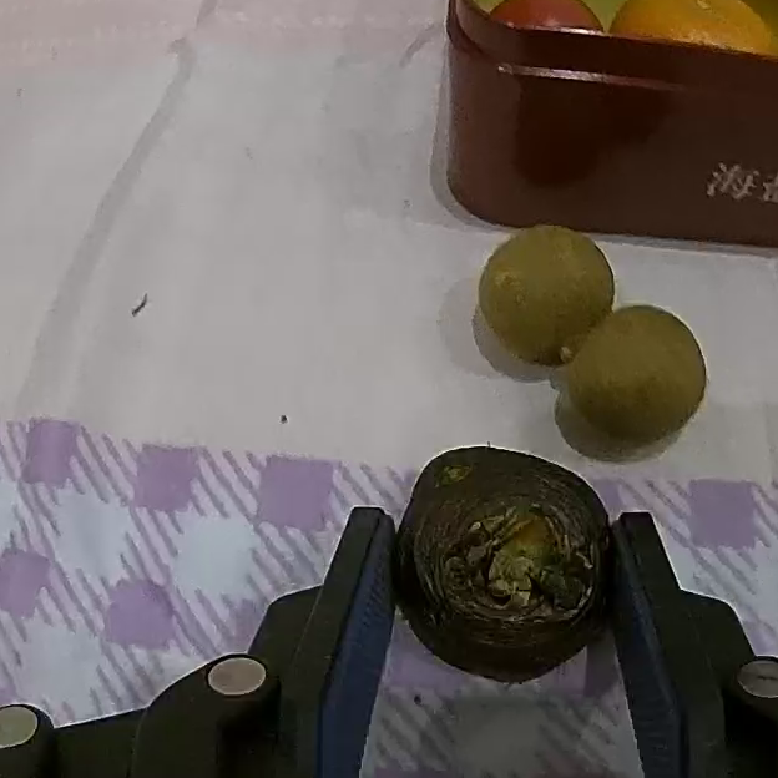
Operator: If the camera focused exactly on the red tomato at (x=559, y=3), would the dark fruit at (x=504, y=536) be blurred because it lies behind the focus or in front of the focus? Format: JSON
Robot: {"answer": "in front of the focus"}
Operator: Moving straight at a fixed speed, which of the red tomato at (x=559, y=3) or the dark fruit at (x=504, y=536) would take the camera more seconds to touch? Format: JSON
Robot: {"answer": "the red tomato"}
